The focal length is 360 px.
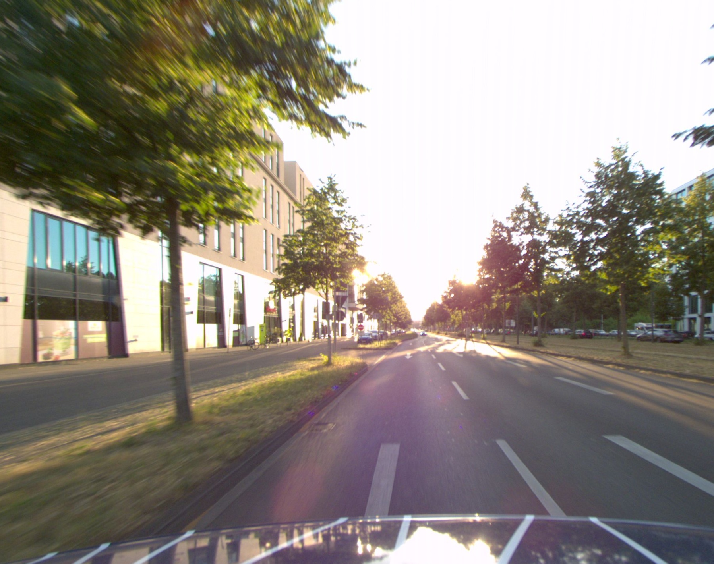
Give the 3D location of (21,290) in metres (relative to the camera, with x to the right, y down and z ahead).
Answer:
(-13.66, 0.55, 17.37)

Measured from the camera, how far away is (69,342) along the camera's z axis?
759 inches

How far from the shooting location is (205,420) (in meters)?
6.25

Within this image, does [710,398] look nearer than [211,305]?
Yes

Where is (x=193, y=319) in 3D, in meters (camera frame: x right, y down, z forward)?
(-11.75, 2.99, 28.69)

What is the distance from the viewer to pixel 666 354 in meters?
16.1

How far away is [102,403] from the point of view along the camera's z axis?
32.1 feet

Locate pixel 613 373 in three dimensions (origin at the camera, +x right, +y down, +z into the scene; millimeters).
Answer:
(8455, 2943, 10492)

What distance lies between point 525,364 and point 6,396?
17.2 m

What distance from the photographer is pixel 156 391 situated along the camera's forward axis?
11.5 m

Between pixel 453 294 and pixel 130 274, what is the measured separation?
4272cm

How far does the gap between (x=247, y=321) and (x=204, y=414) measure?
1228 inches

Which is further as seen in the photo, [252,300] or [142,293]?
[252,300]

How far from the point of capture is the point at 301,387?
967 centimetres

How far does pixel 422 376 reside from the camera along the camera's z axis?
40.4ft

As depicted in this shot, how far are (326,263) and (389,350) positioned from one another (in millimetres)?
17167

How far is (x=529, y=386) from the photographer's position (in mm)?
9016

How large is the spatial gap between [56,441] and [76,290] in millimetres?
15937

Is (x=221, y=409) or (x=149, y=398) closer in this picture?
(x=221, y=409)

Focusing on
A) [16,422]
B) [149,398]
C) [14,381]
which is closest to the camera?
[16,422]

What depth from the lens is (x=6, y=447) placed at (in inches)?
251

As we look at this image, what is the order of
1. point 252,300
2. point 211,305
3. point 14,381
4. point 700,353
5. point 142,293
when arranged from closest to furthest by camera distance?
point 14,381 → point 700,353 → point 142,293 → point 211,305 → point 252,300

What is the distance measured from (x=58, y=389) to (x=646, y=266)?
64.8ft
